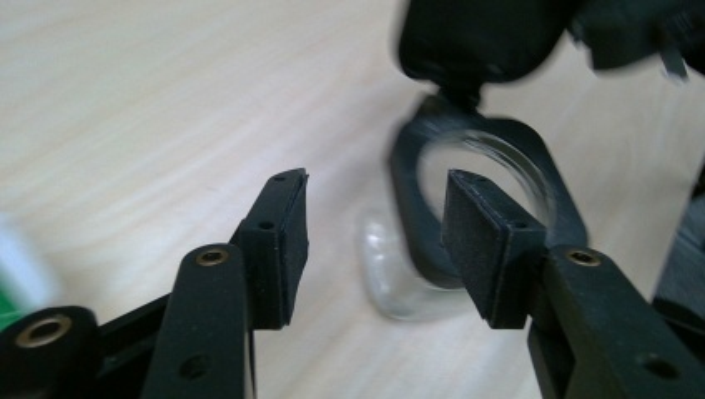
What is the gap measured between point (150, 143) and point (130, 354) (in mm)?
190

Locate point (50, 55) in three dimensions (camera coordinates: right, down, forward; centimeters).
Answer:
(-20.0, -9.6, 23.8)

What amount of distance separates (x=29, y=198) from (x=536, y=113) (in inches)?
13.78

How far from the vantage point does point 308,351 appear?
180 millimetres

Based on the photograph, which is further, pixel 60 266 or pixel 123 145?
pixel 123 145

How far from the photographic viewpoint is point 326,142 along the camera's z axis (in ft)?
0.80

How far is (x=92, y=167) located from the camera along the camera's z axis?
0.676 feet

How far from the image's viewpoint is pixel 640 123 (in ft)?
1.04

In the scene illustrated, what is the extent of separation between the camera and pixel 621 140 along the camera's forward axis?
30.2 centimetres

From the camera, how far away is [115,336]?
63mm

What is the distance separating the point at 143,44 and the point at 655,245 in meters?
0.39

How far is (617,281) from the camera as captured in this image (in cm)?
6.4

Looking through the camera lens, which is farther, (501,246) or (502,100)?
(502,100)

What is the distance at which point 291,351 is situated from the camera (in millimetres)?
178

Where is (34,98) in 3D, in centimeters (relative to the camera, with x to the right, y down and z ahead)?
(-19.6, -6.2, 22.0)

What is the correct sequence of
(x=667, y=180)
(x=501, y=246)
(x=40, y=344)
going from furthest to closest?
(x=667, y=180), (x=501, y=246), (x=40, y=344)

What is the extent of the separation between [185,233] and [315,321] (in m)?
0.09
